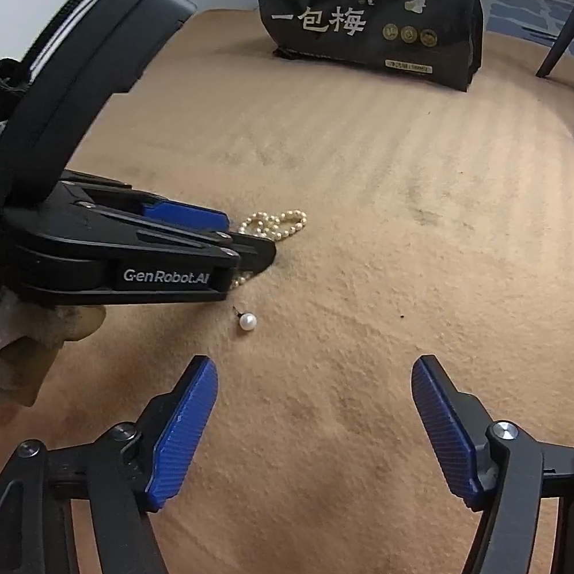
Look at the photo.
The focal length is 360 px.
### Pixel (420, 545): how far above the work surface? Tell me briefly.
Its height is 0.0 cm.

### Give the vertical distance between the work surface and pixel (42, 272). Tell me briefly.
Its height is 10.3 cm.

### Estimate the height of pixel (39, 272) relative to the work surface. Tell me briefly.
It's 10.3 cm up.

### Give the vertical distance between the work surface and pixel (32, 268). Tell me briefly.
Its height is 10.5 cm.

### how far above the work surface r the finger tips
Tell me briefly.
I'd estimate 2.7 cm.

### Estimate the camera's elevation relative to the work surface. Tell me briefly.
It's 15.4 cm up.

